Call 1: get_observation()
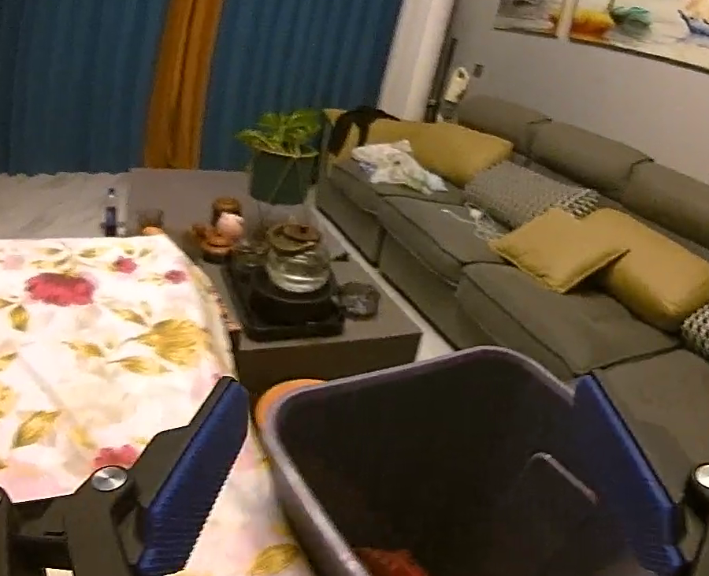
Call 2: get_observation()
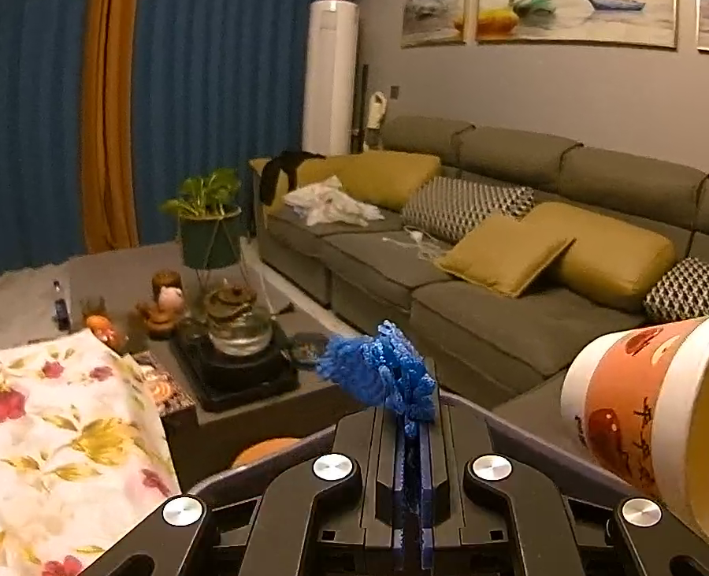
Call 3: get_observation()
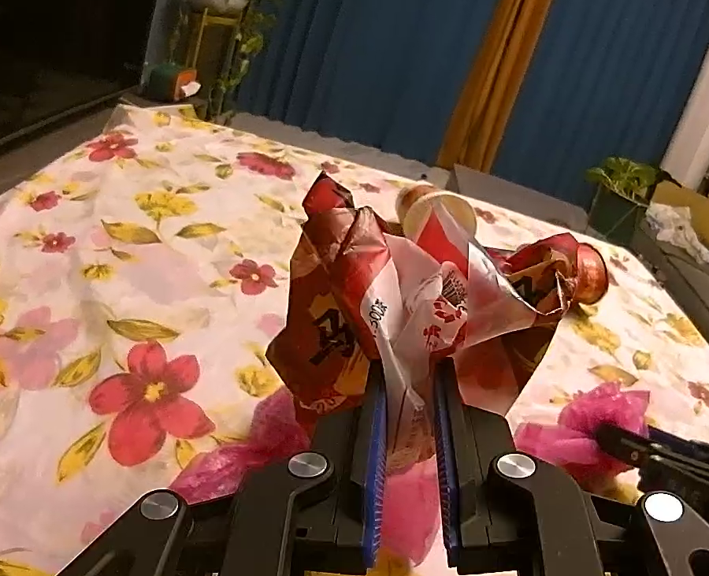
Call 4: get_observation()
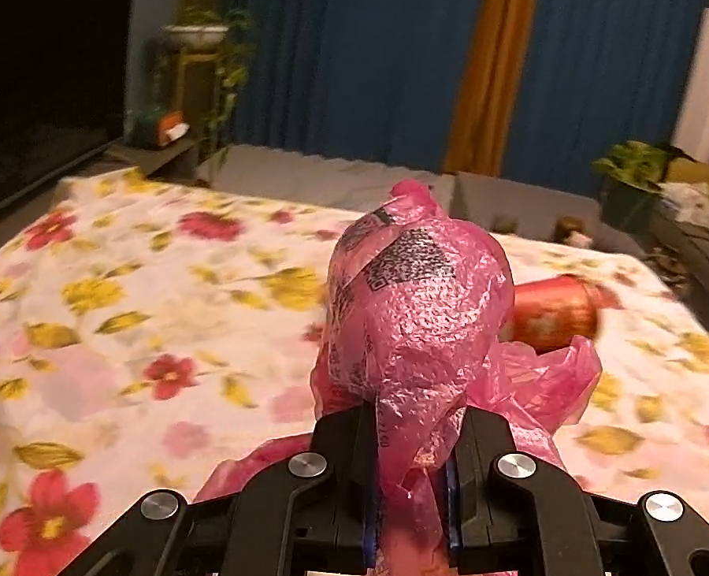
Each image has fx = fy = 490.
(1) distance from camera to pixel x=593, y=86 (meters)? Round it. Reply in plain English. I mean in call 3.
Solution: 2.8 m or so.
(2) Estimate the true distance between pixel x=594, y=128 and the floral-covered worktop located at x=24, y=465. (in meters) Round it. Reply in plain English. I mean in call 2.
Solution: About 2.3 m, straight-line.
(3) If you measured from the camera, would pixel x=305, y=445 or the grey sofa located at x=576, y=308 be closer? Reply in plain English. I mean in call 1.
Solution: Pixel x=305, y=445 is closer to the camera.
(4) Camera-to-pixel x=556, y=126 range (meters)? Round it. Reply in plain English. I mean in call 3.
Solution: The camera is 3.0 m from pixel x=556, y=126.
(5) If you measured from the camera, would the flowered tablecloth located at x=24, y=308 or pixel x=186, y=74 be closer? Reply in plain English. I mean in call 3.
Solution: The flowered tablecloth located at x=24, y=308 is closest.
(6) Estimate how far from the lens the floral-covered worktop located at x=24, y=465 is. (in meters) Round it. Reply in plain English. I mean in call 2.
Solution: Estimated at 0.3 m.
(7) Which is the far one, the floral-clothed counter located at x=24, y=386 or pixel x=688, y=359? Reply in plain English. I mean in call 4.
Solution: Pixel x=688, y=359 is deeper.
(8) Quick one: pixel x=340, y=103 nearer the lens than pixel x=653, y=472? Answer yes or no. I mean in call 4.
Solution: no
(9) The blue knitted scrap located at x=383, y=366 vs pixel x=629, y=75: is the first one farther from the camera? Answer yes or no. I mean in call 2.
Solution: no
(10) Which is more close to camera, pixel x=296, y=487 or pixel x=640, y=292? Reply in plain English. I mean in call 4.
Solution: pixel x=296, y=487
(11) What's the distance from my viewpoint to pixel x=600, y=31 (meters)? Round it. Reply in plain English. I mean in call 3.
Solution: It's about 2.6 m away.
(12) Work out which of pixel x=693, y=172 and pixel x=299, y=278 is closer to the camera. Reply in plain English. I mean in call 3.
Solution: Pixel x=299, y=278 is closer to the camera.
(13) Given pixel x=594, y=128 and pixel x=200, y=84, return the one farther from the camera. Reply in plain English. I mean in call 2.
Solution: Pixel x=200, y=84 lies farther out.
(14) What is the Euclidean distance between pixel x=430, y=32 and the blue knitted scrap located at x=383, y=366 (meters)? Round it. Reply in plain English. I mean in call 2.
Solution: roughly 3.1 m
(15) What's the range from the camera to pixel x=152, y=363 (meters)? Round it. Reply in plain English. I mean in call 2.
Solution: Close to 1.0 m.
